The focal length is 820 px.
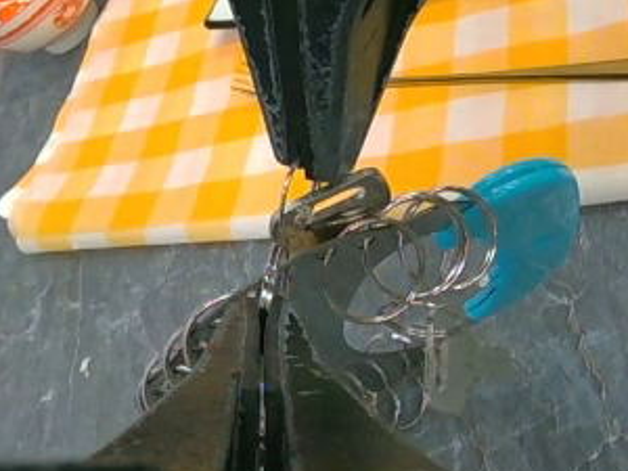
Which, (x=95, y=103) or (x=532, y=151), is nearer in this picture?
(x=532, y=151)

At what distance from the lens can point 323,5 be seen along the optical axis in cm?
10.8

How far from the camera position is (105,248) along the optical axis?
1.445 ft

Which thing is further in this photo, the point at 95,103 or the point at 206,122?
the point at 95,103

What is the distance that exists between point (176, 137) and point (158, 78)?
6.0cm

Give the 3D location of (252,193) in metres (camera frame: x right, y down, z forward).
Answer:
(-0.030, -0.020, 0.396)

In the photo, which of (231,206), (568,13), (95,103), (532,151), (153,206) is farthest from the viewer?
(95,103)

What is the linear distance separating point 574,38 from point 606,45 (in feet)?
0.049

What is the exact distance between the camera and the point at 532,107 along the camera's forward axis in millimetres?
346

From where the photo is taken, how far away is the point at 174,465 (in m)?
0.079

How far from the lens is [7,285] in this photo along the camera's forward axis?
0.468 meters

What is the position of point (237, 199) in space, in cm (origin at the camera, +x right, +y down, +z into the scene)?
(-3.7, -1.7, 39.8)

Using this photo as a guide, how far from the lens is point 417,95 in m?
0.381

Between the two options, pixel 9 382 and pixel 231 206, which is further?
pixel 9 382

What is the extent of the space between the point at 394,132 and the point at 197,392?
0.935 feet

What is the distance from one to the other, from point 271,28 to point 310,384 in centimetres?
4.9

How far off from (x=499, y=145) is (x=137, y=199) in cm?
19.5

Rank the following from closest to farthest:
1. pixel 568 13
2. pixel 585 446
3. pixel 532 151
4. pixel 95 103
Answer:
pixel 585 446, pixel 532 151, pixel 568 13, pixel 95 103

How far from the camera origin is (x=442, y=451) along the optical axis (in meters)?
0.296

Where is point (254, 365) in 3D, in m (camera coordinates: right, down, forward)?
(-0.008, 0.018, 0.115)

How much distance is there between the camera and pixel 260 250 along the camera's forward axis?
38.7 cm

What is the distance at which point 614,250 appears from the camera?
303 mm
